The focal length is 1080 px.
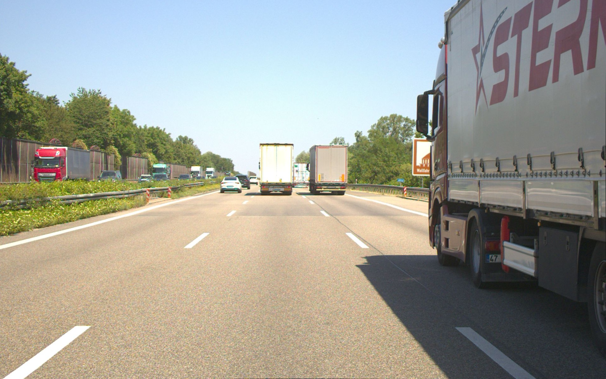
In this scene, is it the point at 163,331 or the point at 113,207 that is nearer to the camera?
the point at 163,331

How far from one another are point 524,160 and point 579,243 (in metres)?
2.23

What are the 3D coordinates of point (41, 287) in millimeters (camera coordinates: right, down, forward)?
(-3496, 1362, 14558)

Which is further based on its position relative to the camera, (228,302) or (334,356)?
(228,302)

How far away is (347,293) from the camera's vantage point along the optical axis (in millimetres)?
13960

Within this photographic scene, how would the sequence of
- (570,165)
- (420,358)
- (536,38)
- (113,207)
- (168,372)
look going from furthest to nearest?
(113,207) → (536,38) → (570,165) → (420,358) → (168,372)

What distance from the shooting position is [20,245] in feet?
76.2

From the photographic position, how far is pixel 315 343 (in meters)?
9.80

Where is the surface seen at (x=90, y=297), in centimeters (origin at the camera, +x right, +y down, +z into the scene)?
(-262, 138, 1343)

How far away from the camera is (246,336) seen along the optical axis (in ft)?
33.7

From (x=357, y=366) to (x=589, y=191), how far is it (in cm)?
249

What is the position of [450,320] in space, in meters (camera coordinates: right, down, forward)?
(1.59, 1.42, 11.50)

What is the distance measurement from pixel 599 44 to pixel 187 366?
424 cm

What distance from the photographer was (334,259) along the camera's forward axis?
19.6 metres

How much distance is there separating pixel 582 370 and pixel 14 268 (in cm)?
1124

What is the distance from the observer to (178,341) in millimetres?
9918

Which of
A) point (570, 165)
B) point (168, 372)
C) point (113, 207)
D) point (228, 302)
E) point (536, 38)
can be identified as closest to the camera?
point (168, 372)

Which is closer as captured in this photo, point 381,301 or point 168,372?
point 168,372

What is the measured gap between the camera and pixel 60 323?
11.1m

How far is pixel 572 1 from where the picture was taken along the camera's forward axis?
32.0 feet

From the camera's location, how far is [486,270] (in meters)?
15.1

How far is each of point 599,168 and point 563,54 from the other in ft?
5.60

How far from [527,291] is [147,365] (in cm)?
567
